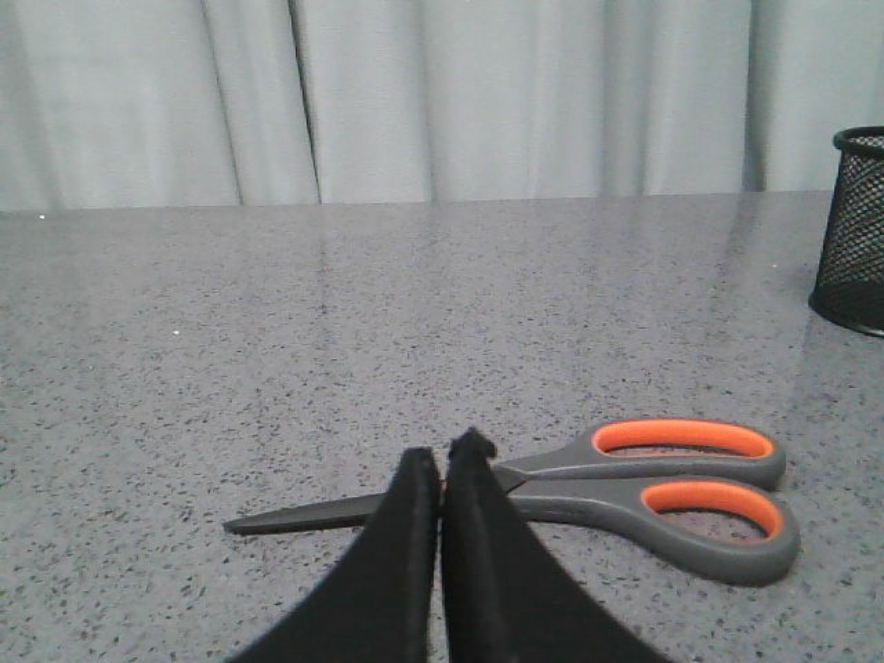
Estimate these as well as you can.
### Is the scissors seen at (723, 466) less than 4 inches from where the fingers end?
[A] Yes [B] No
B

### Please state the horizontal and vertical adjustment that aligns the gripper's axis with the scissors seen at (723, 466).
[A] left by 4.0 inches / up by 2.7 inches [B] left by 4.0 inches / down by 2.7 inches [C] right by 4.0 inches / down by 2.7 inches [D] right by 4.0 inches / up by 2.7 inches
C

